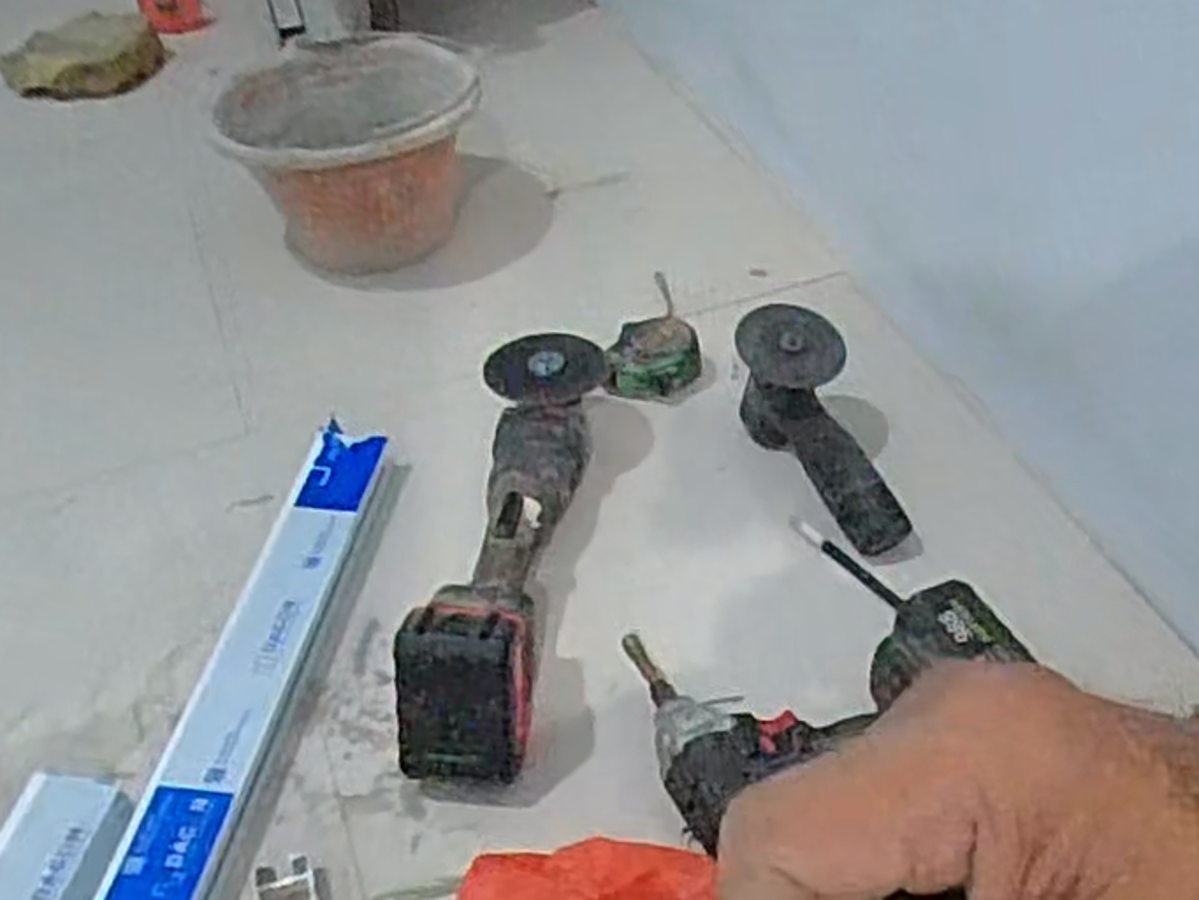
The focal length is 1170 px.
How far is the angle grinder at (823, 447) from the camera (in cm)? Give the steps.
Opposite edges: (775, 303), (869, 558)
Physical size ≈ 22.2 cm
Apparent size = √((869 - 775)² + (558 - 303)²) = 272 px
Distance = focal length · physical size / apparent size = 1170 · 22.2 / 272 = 95.5 cm
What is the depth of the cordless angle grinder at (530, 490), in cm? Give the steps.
Opposite edges: (539, 333), (440, 781)
Physical size ≈ 34.2 cm
Apparent size = √((539 - 440)² + (781 - 333)²) = 459 px
Distance = focal length · physical size / apparent size = 1170 · 34.2 / 459 = 87.2 cm
